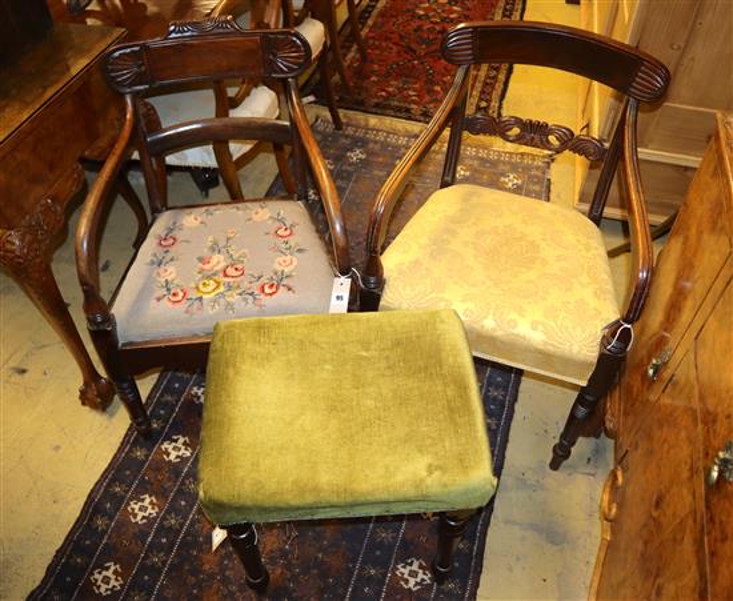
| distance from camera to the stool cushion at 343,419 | 6 feet |
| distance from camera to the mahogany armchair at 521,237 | 7 feet |
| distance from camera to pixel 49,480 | 7 feet |
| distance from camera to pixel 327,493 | 5 feet |
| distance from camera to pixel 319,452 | 5 feet |
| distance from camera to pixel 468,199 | 7 feet |
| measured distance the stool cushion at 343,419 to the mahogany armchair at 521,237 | 2 feet |
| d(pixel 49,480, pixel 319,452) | 3 feet |
